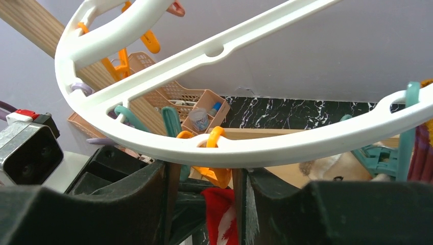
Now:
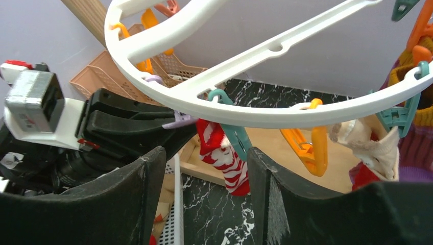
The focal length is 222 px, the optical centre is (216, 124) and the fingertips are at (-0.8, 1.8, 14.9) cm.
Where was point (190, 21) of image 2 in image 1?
[128, 23]
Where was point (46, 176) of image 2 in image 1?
out of view
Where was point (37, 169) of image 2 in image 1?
out of view
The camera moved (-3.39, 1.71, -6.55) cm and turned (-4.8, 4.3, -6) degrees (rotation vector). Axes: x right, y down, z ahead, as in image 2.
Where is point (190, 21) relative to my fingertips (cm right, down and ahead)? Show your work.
Match in image 1: (128, 23)
Lens distortion: small
Without the rotation = (128, 23) rotated by (4.8, -4.3, 6) degrees = (117, -15)
Parallax in x = 117 - 190 = -73 px
Pixels from centre = 117 - 216 = -99 px
Depth = (focal length * move right - pixels from centre * move ahead) / parallax = (222 * (-3.39) - (-99) * (-6.55)) / (-73) = (-752.58 - 648.45) / (-73) = -1401.03 / (-73) = 19.2 cm
Right of the camera = (x - centre x) * depth / focal length = (190 - 216) * 19.2 / 222 = -2.2 cm
Down from the camera = (y - centre y) * depth / focal length = (21 - 124) * 19.2 / 222 = -8.9 cm
From the fingertips = (right, down, depth) - fingertips = (-2.2, -8.9, 19.2) - (-0.8, 1.8, 14.9) = (-1.4, -10.7, 4.3) cm
Is that point where the fingertips would close? no
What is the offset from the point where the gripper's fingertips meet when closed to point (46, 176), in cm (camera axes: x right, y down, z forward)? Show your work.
Match in image 1: out of view, so can't triangulate
Depth by eye ≈ 26.8 cm
Right of the camera ≈ -20.9 cm
Down from the camera ≈ 6.4 cm
From the fingertips = (right, down, depth) - fingertips = (-20.9, 6.4, 26.8) - (-0.8, 1.8, 14.9) = (-20.1, 4.6, 11.9) cm
Is that point where the fingertips would close? no
